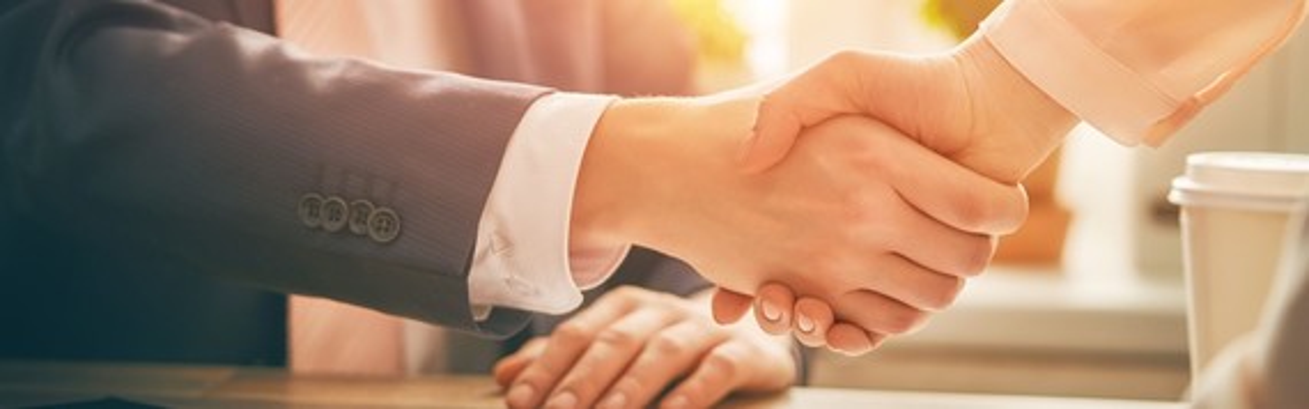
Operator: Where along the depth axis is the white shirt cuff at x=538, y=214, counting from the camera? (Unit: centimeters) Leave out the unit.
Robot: 100.1
